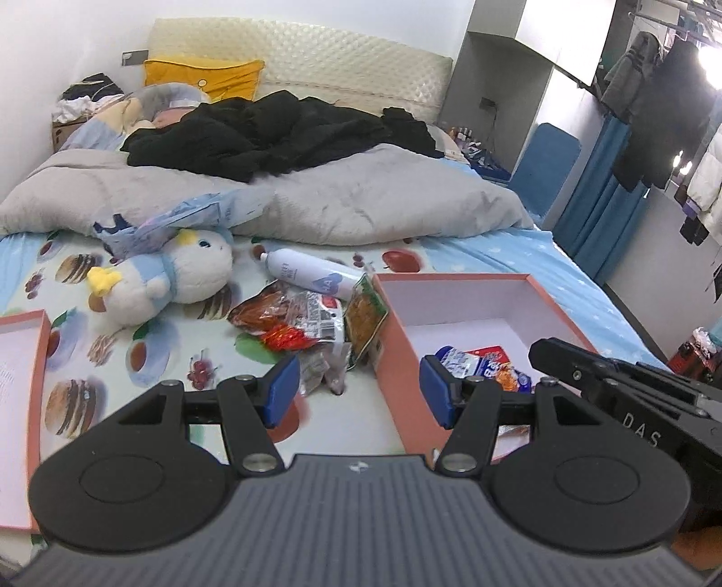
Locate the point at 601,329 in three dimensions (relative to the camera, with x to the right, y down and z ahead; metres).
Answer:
(0.623, 0.117, 0.711)

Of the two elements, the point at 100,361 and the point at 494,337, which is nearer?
the point at 100,361

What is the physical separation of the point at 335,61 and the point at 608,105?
145.8 cm

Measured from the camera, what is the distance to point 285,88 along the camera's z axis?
63.40 inches

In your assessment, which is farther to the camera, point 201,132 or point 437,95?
point 437,95

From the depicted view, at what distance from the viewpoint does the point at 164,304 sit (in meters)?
0.45

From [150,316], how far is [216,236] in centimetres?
17.1

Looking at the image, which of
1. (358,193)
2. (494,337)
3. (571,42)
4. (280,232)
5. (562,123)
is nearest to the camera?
(494,337)

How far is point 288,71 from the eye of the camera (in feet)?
5.11

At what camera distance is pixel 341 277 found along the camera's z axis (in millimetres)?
571

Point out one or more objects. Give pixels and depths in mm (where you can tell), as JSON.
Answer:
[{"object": "salmon-pink open box", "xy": [392, 342], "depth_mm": 431}, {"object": "grey duvet", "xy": [315, 198], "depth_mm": 715}, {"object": "box lid", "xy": [17, 361]}, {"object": "white bottle", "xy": [307, 270], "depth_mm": 572}, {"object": "plush toy", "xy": [171, 280], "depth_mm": 441}]

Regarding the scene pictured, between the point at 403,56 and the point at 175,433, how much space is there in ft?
7.00

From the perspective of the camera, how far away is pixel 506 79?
1791 millimetres

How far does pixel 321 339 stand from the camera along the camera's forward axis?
1.648 feet

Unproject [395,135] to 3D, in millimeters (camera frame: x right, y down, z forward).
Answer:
(160, -685, 1454)

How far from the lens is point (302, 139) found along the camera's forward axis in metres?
0.84

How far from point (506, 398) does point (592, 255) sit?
2.59 metres

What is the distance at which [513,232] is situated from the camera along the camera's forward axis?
100.2 centimetres
